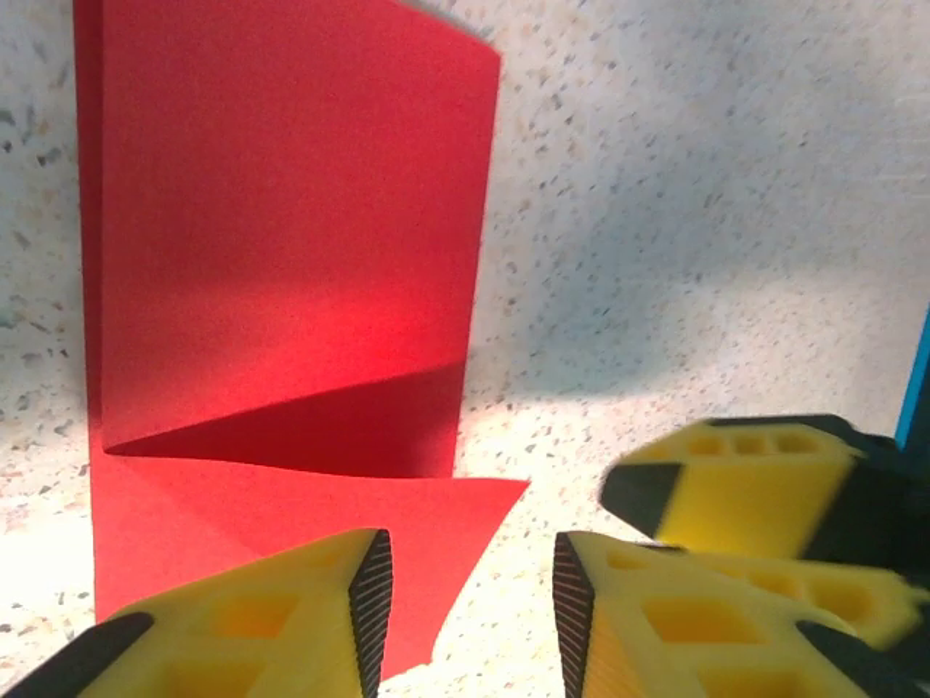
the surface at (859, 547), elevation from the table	92 millimeters.
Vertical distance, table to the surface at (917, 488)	100 millimeters.
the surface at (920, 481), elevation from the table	100 millimeters.
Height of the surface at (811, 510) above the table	81 millimeters.
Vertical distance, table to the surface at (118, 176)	0 millimeters.
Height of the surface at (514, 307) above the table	0 millimeters.
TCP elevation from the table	67 millimeters.
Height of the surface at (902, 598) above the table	110 millimeters.
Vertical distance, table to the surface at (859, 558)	92 millimeters.
